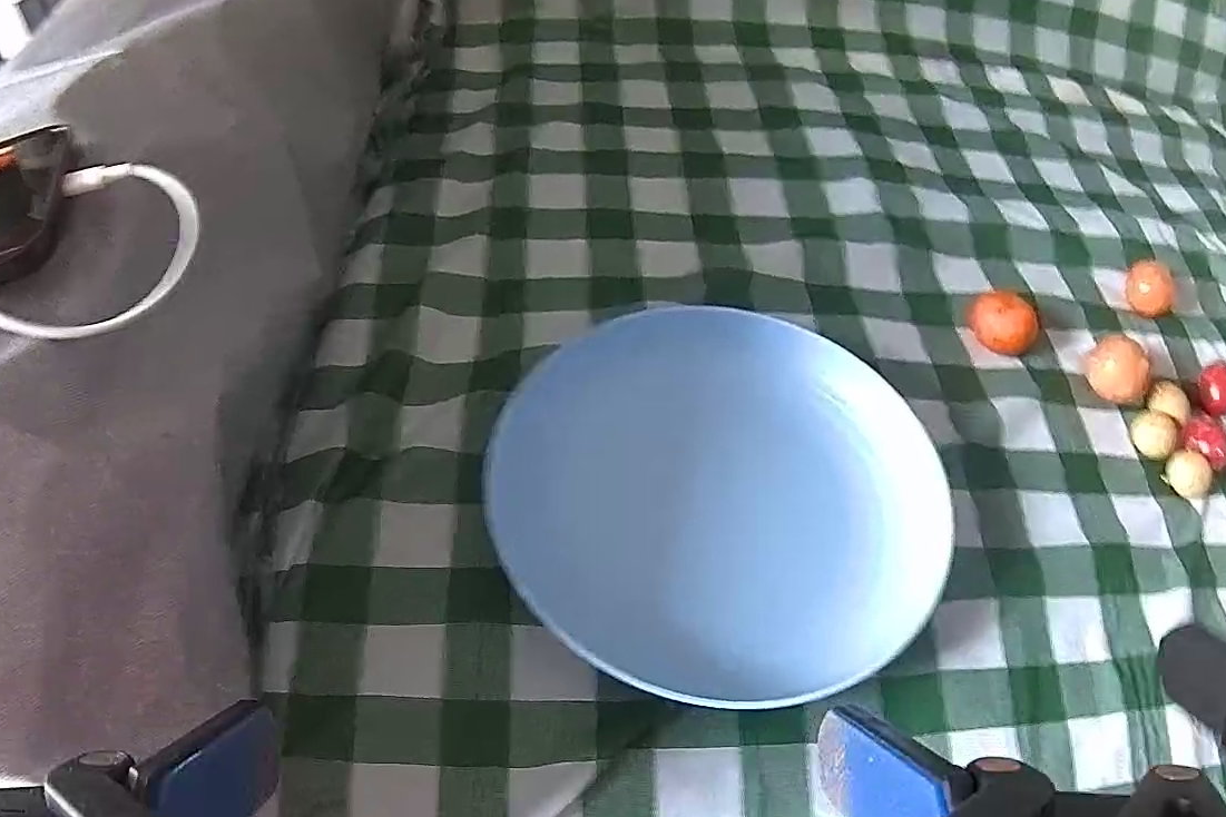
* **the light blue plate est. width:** 20 cm
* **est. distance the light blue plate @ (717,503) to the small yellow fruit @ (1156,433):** 26 cm
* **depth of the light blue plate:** 36 cm
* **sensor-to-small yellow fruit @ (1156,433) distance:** 36 cm
